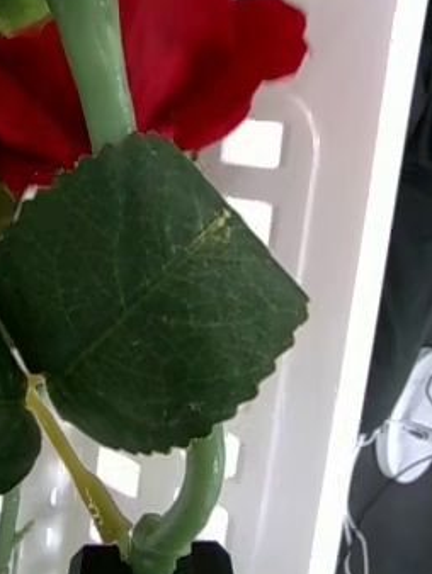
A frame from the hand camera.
- the spot at pixel <225, 311> camera range: 76 millimeters
- the spot at pixel <385, 170> z-depth: 192 millimeters
- closest to lens, the spot at pixel <403, 544> or the spot at pixel <295, 53>: the spot at pixel <295, 53>
- 3D distance between the spot at pixel <295, 53> and the spot at pixel <385, 170>: 68 millimeters
- depth reading for the spot at pixel <335, 498>: 209 millimeters
- measured depth of the spot at pixel <303, 381>: 204 millimeters
- viewer distance to the spot at pixel <315, 518>: 205 millimeters
- dist the spot at pixel <315, 518> to the spot at pixel <403, 544>: 2582 millimeters
